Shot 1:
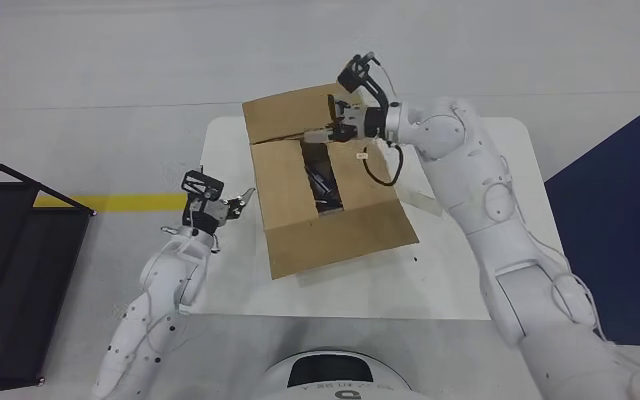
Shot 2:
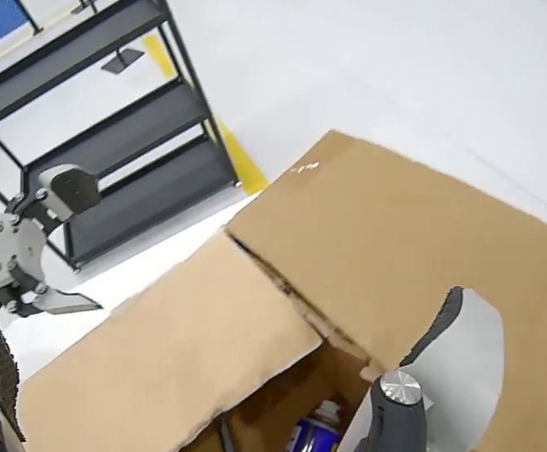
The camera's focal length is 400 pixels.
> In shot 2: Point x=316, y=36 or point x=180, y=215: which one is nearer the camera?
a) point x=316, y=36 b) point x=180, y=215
b)
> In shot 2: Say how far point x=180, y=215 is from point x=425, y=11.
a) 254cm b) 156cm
b)
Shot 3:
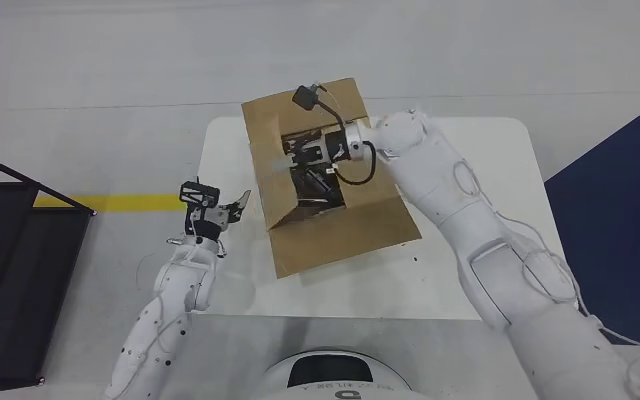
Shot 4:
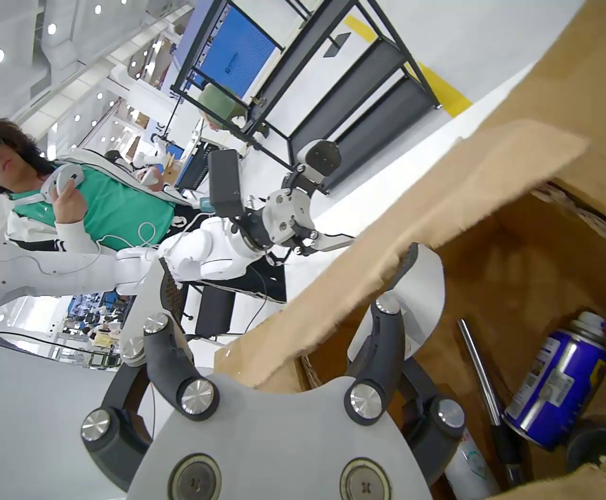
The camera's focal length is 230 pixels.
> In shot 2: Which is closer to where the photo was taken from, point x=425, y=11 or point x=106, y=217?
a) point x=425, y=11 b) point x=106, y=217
b)
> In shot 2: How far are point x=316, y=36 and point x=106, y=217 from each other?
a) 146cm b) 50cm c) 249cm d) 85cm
a)
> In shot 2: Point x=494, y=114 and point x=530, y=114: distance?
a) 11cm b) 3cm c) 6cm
a)
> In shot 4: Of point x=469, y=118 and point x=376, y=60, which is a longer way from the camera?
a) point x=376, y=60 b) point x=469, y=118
a)
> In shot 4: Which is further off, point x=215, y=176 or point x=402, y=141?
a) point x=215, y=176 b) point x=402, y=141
b)
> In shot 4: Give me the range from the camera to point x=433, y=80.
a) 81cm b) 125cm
b)
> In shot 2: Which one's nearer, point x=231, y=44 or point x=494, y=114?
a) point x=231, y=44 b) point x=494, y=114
b)
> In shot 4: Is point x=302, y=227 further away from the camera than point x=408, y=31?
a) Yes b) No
b)
